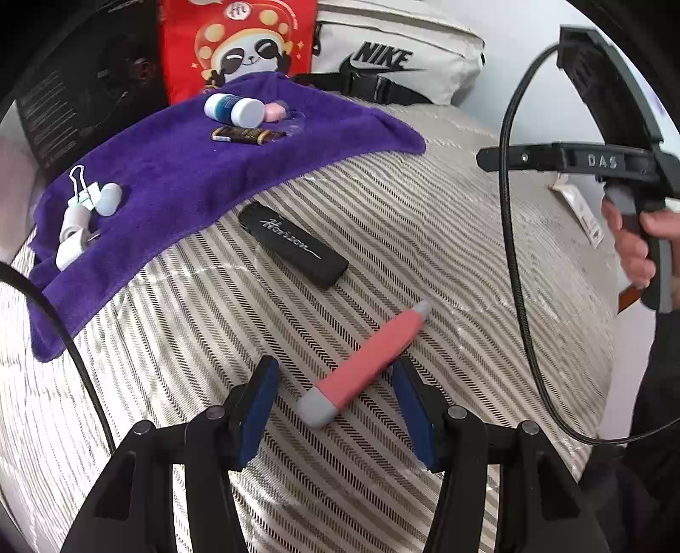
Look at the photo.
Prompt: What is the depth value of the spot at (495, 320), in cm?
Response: Depth: 14.8 centimetres.

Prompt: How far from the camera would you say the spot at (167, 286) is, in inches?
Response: I'd estimate 5.5 inches.

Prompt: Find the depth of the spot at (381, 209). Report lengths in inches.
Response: Its depth is about 7.4 inches.

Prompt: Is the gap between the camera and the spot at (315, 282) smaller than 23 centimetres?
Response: Yes.

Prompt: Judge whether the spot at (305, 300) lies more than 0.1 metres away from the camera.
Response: Yes.

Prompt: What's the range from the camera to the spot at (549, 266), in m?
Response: It's about 0.182 metres away.

